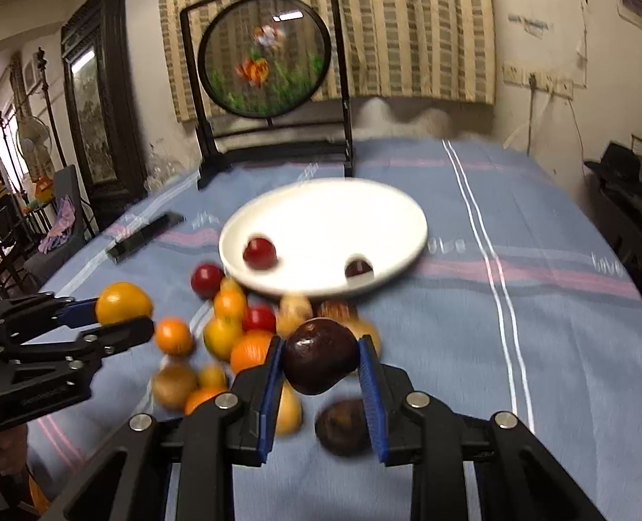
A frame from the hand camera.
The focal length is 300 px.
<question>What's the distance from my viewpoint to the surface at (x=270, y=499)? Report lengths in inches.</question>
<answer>6 inches</answer>
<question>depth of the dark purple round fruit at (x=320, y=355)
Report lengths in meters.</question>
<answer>0.11 meters</answer>
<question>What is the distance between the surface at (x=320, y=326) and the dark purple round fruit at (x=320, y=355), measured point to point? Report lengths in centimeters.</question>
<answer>1 centimeter</answer>
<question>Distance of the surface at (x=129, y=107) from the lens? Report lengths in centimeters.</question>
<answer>127 centimeters</answer>
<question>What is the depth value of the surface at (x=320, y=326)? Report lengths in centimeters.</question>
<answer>11 centimeters</answer>
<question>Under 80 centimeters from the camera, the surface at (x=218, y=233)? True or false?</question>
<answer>true</answer>
